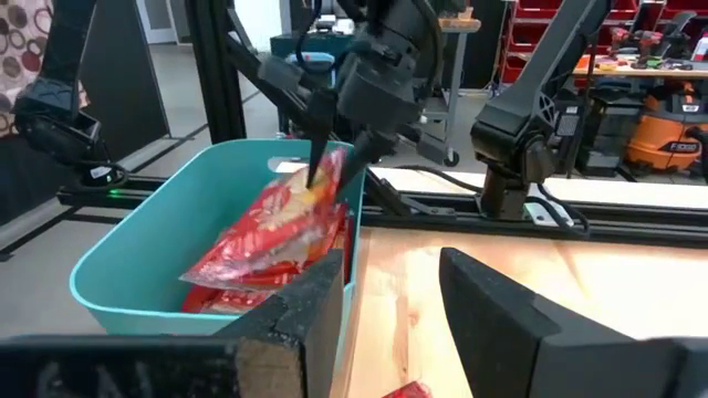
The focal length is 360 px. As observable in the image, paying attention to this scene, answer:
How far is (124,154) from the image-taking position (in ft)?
8.601

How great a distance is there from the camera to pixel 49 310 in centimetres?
139.2

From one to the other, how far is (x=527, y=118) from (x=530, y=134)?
0.018 m

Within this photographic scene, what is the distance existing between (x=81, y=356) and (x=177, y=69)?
5015 mm

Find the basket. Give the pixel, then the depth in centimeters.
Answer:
(144,254), 28.9 centimeters

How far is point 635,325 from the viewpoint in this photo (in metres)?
0.335

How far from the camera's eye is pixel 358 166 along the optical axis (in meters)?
0.334

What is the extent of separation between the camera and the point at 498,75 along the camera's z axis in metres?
3.930

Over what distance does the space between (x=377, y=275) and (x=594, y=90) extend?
2.850 metres

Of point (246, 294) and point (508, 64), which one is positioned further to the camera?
point (508, 64)

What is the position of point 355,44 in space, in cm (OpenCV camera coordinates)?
(0.0, -12.6, 28.7)

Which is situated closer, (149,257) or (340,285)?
(340,285)

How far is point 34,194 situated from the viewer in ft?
6.359

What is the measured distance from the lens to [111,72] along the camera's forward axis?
245.8 cm

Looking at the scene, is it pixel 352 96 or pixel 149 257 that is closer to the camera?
pixel 352 96

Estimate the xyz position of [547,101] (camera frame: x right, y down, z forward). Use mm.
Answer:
(214, -112, 400)

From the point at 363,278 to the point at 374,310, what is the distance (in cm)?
4.7

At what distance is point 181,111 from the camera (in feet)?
11.339
